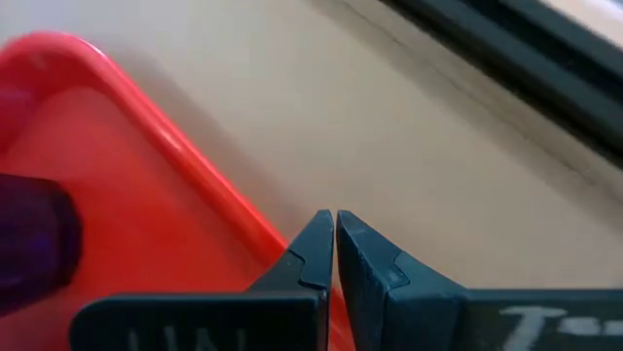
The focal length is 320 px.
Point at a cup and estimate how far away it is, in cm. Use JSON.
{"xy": [28, 239], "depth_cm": 13.1}
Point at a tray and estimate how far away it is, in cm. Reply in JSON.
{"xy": [146, 195], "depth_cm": 14.8}
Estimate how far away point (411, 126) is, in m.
0.127
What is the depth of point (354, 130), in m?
0.133
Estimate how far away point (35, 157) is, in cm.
16.1
